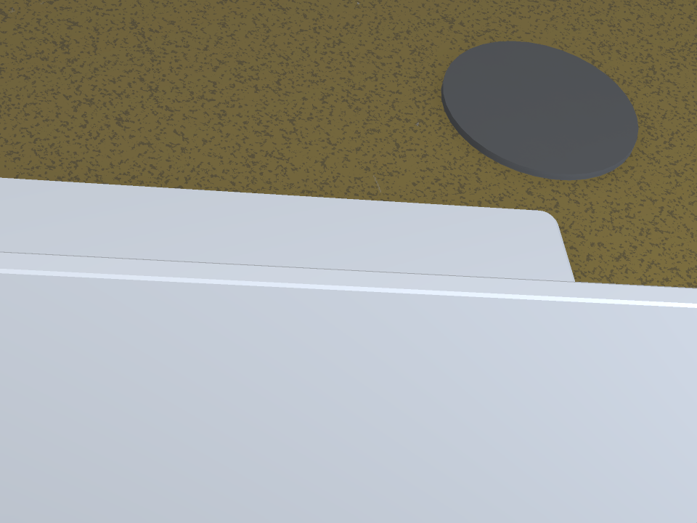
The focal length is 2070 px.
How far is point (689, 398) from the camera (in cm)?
73.1
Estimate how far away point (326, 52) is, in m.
1.06
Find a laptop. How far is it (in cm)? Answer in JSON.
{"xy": [328, 365], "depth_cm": 68.9}
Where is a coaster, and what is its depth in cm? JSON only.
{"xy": [539, 110], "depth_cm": 105.3}
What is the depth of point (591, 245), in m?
0.99
